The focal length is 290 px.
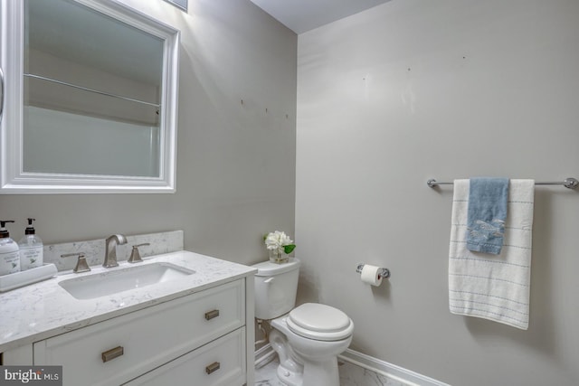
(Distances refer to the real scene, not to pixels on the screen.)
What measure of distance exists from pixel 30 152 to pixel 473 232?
201 cm

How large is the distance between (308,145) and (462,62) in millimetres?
1097

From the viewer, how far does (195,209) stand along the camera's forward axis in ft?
5.36

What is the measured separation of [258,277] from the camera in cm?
180

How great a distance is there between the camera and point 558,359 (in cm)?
142

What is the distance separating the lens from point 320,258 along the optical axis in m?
2.22

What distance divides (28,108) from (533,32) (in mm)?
2279

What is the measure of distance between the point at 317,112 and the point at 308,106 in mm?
102

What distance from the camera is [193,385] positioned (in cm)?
102

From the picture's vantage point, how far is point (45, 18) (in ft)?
3.75

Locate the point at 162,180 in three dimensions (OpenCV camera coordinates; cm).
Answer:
(-64, -6, 149)

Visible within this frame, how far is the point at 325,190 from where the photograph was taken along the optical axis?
7.20 feet

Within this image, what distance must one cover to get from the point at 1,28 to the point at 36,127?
1.10ft

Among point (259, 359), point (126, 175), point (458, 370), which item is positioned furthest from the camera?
point (259, 359)

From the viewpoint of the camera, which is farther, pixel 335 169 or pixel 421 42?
pixel 335 169

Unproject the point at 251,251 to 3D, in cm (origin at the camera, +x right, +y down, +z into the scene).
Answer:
(-25, 40, 198)

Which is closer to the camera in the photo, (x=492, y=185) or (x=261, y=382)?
(x=492, y=185)

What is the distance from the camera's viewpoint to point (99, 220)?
1261mm

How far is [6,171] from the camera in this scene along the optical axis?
1.04 m

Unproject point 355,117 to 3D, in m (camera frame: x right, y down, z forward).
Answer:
(0.45, -0.52, 2.03)

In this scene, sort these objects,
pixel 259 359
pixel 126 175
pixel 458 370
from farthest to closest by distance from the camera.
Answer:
pixel 259 359
pixel 458 370
pixel 126 175

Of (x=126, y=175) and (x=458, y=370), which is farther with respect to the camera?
(x=458, y=370)

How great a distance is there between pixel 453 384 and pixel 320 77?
7.06 ft
